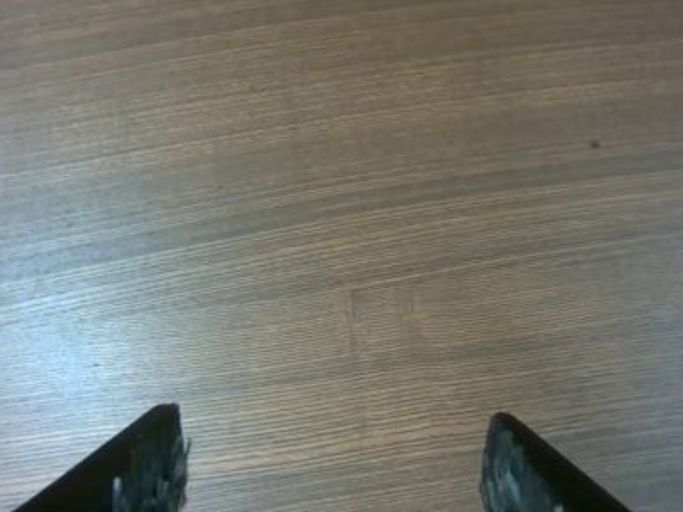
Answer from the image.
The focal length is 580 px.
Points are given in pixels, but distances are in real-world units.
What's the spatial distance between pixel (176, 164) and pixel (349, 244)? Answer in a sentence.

It's about 122 mm.

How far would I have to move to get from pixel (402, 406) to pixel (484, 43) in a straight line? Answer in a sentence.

I get 243 mm.

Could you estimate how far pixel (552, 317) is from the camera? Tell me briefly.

Around 357 mm.

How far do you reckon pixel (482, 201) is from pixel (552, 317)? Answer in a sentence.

I'd say 83 mm.

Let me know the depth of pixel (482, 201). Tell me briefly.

Maybe 367 mm.

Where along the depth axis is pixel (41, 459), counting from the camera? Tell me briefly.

Close to 339 mm.

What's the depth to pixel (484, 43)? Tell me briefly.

Approximately 384 mm.

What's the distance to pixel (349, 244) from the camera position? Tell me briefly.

About 362 mm.

